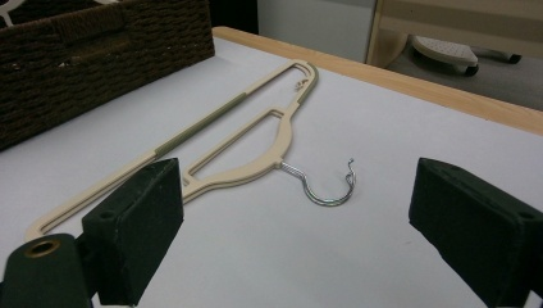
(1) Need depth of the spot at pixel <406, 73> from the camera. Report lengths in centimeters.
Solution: I'd estimate 164.1cm.
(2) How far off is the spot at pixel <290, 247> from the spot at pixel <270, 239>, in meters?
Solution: Estimated: 0.018m.
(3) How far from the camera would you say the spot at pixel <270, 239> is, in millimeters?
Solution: 235mm or so.
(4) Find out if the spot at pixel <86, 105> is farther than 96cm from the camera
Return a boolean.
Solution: False
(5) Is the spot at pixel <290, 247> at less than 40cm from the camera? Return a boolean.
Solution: True
